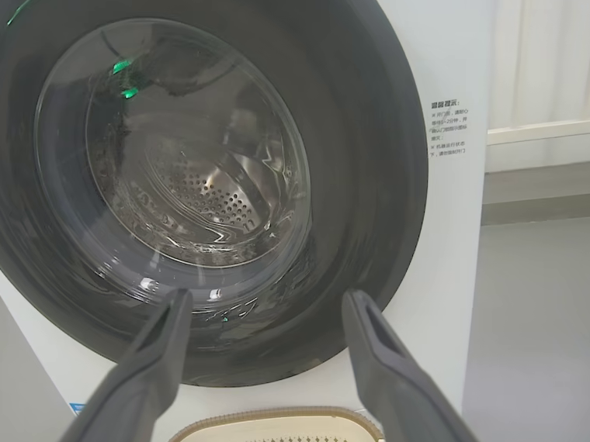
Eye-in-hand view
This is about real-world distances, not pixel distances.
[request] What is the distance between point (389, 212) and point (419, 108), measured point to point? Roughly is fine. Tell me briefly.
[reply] Straight line: 8cm.
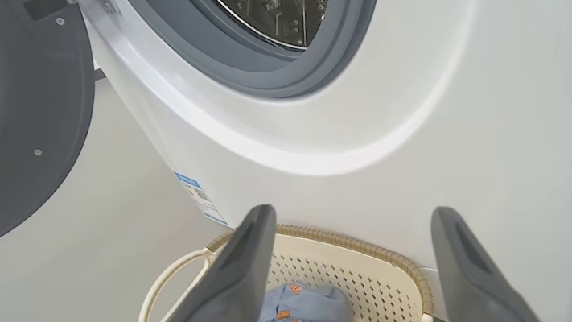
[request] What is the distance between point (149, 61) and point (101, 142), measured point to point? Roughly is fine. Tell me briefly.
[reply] Straight line: 82cm.
